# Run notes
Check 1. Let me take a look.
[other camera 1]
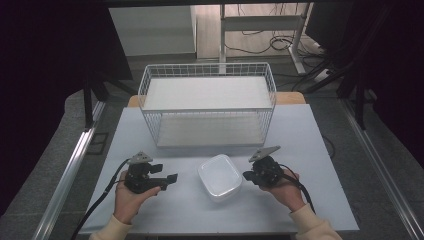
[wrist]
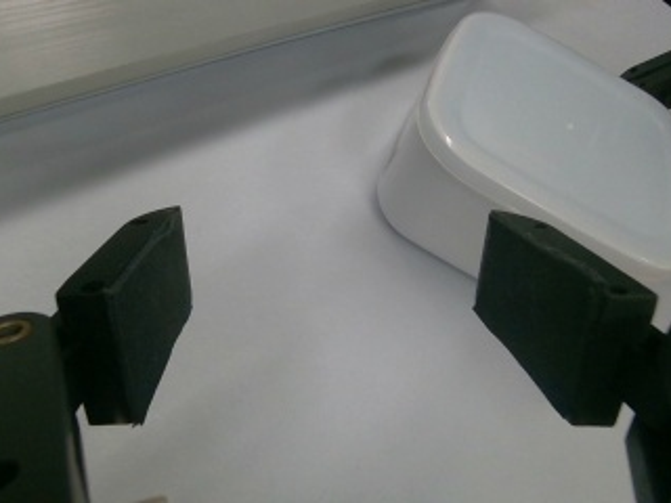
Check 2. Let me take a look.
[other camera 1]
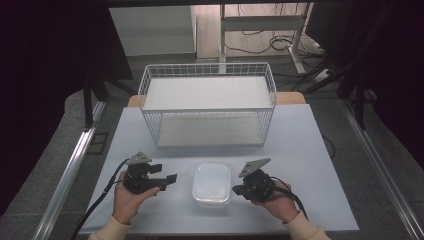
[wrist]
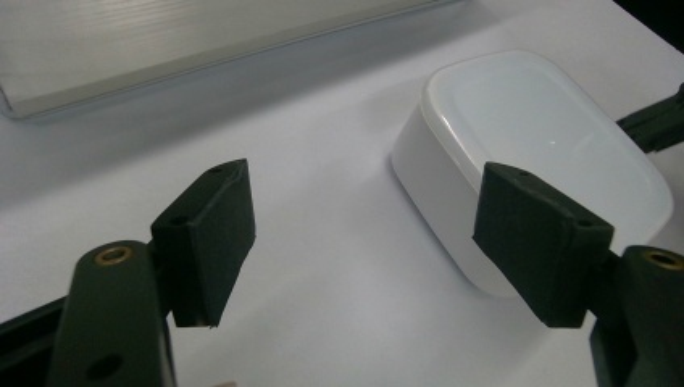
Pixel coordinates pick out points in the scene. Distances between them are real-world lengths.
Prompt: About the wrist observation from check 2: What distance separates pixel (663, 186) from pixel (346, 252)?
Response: 17.2 centimetres

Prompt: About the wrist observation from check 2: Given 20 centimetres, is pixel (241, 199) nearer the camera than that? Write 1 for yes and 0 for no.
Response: 1

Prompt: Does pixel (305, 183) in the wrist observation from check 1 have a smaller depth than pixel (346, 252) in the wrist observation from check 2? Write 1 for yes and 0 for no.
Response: 0

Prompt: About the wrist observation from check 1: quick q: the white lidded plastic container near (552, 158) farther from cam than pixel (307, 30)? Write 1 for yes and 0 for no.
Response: 0

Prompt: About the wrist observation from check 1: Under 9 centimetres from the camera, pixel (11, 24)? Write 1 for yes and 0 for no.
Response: 0

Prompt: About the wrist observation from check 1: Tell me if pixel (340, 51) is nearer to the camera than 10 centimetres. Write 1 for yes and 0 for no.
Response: 0

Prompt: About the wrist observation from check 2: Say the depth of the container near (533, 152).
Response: 17.4 centimetres

